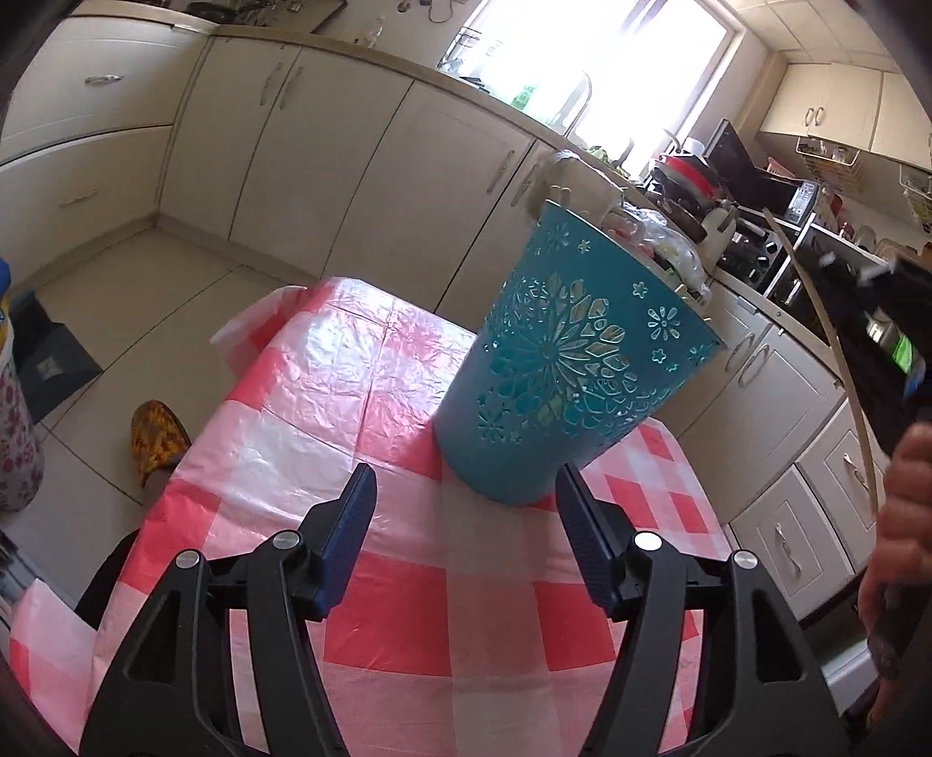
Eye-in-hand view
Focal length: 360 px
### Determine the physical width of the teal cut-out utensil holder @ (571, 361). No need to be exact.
10 cm

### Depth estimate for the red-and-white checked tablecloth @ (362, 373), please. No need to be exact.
24 cm

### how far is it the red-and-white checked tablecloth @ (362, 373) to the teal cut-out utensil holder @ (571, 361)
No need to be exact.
14 cm

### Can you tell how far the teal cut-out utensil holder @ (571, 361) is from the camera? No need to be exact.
16 cm

